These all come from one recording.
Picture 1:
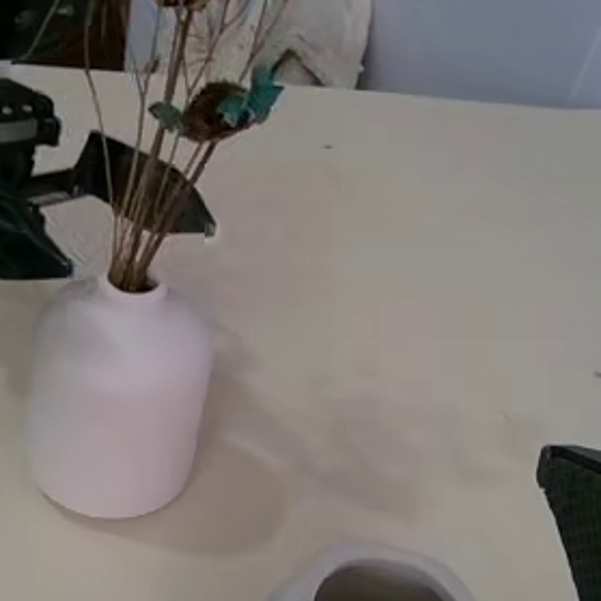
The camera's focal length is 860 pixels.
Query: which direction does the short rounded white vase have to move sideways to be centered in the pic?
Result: Right.
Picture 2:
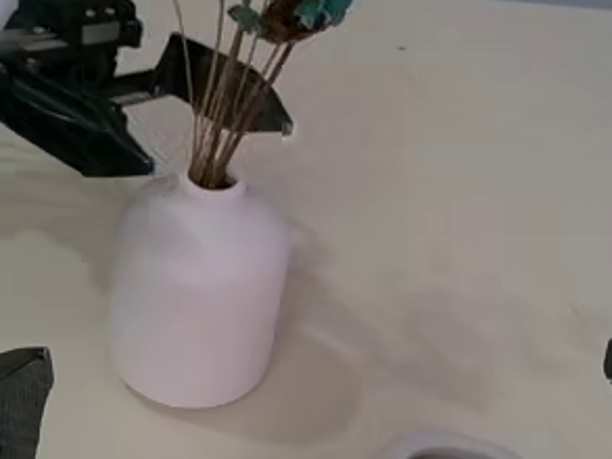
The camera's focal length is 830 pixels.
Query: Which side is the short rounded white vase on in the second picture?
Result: Left.
